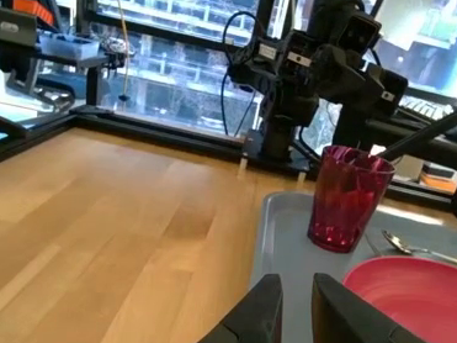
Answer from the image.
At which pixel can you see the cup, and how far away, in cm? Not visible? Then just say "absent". (349, 198), 46 cm
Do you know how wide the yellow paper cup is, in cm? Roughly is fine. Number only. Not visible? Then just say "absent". absent
